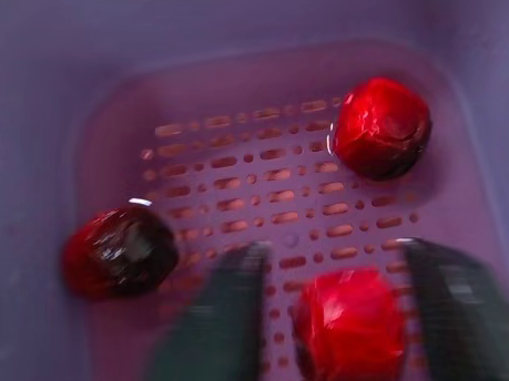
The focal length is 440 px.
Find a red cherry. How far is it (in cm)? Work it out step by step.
Position in the image: (384, 125)
Edge pixels: (359, 174), (403, 85)
Size in the image = sqrt((403 - 359)**2 + (174 - 85)**2) = 99 px
Actual size ~ 3.2 cm
Distance from the camera = focal length * actual size / size in the image = 440 * 3.2 / 99 = 14.2 cm
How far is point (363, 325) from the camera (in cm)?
7.2
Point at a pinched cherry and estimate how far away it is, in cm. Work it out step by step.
Position in the image: (121, 255)
Edge pixels: (62, 268), (173, 240)
Size in the image = sqrt((173 - 62)**2 + (268 - 240)**2) = 114 px
Actual size ~ 3.3 cm
Distance from the camera = focal length * actual size / size in the image = 440 * 3.3 / 114 = 12.7 cm
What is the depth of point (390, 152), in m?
0.14
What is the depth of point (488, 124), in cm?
14.9
